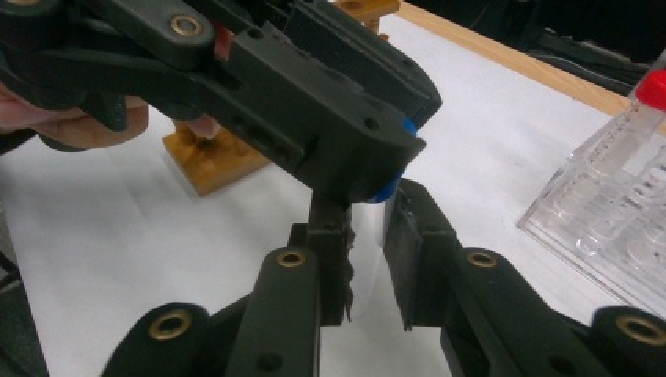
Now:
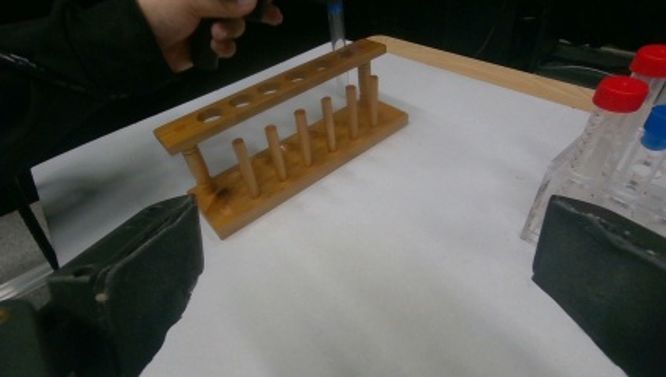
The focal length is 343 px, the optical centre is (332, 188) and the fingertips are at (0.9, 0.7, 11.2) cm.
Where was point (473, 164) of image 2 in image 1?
[473, 144]
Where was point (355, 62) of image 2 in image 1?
[364, 16]
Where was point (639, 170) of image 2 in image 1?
[656, 174]
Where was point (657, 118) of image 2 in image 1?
out of view
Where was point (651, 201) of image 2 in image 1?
[663, 206]
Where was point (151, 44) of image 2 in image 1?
out of view
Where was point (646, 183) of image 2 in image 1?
[662, 187]
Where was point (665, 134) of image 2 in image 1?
out of view
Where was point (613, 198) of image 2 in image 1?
[627, 198]
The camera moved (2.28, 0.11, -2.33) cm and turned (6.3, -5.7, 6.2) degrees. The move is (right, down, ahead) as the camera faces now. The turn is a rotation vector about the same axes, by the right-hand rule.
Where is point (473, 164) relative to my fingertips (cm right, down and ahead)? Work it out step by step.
Same point in image 1: (473, 144)
Lens distortion: small
Corrected for the turn = (473, 144) rotated by (-6.3, 5.7, -6.2) degrees = (509, 163)
Disparity in x = 509 - 473 = 36 px
Pixels from centre = 509 - 332 = 177 px
Depth = (focal length * move right - pixels from centre * move ahead) / disparity = (343 * 2.28 - 177 * (-2.33)) / 36 = (782.04 - (-412.41)) / 36 = 1194.45 / 36 = 33.2 cm
Right of the camera = (x - centre x) * depth / focal length = (473 - 332) * 33.2 / 343 = 13.6 cm
Down from the camera = (y - centre y) * depth / focal length = (164 - 188) * 33.2 / 343 = -2.3 cm
Offset = (right, down, depth) - fingertips = (13.6, -2.3, 33.2) - (0.9, 0.7, 11.2) = (12.7, -3.0, 22.0) cm
Between the fingers? no
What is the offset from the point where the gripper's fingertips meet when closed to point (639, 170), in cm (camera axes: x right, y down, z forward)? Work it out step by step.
Same point in image 1: (656, 174)
Lens distortion: small
Corrected for the turn = (656, 174) rotated by (-6.3, 5.7, -6.2) degrees = (724, 172)
Disparity in x = 724 - 639 = 85 px
Pixels from centre = 724 - 332 = 392 px
Depth = (focal length * move right - pixels from centre * move ahead) / disparity = (343 * 2.28 - 392 * (-2.33)) / 85 = (782.04 - (-913.36)) / 85 = 1695.4 / 85 = 19.9 cm
Right of the camera ~ 18.0 cm
Down from the camera ~ -1.0 cm
Offset = (right, down, depth) - fingertips = (18.0, -1.0, 19.9) - (0.9, 0.7, 11.2) = (17.1, -1.7, 8.7) cm
Between the fingers? no
